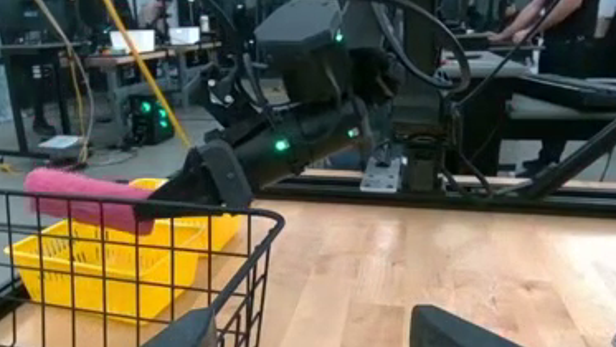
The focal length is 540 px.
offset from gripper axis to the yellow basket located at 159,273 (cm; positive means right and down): (-10.4, 14.1)
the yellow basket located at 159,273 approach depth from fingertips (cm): 33.1
